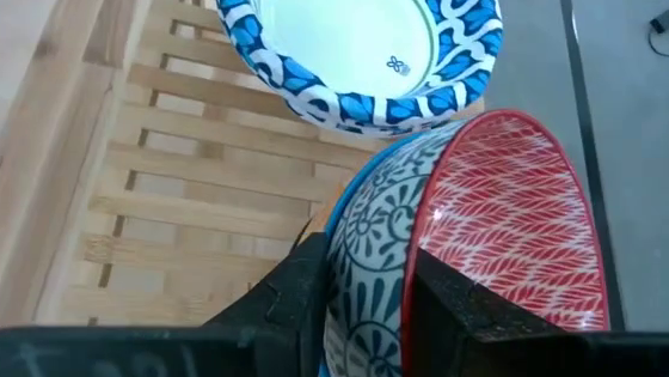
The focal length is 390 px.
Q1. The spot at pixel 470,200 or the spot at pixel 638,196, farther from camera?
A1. The spot at pixel 638,196

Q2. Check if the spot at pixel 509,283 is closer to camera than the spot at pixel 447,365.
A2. No

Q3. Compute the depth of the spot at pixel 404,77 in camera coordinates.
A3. 11 inches

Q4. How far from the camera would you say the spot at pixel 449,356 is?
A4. 3 inches

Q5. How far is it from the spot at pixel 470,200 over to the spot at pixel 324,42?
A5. 7 inches

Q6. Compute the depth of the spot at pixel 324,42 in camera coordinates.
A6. 10 inches

